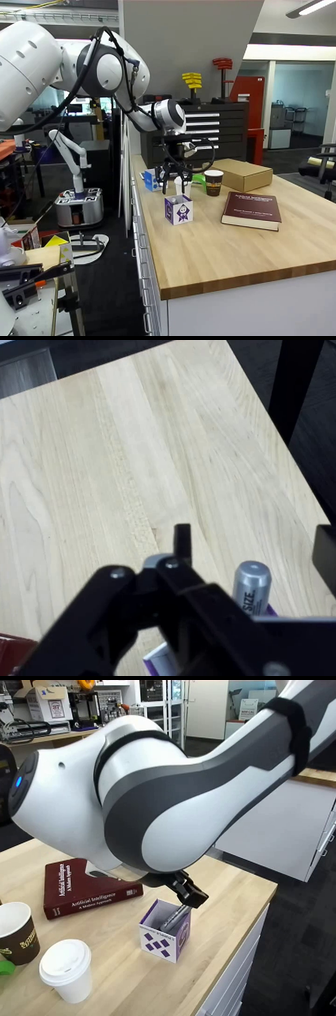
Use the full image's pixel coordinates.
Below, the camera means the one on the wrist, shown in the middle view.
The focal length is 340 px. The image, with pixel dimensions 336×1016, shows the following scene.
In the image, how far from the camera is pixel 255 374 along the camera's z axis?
4.698 ft

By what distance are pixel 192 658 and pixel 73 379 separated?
36.6 centimetres

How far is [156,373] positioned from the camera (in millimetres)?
382

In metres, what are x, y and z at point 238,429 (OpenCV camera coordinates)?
(0.071, -0.079, 0.341)

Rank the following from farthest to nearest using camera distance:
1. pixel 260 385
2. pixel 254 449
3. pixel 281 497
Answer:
pixel 260 385 → pixel 254 449 → pixel 281 497

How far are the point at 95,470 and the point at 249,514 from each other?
15.6 centimetres

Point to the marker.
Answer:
[251,587]

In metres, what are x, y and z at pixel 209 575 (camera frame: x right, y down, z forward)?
(0.036, 0.058, 0.292)

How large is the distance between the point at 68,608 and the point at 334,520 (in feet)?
3.826

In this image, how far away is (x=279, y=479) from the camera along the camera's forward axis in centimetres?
31.5

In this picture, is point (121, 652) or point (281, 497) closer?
point (121, 652)

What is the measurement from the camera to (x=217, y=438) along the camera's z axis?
34.0cm

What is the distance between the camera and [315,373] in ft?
4.592

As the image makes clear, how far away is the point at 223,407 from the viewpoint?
35.2 cm

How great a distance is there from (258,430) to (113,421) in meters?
0.152

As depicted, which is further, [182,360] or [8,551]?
[182,360]

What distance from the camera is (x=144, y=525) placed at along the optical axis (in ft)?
1.040

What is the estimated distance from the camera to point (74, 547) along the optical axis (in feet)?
1.047
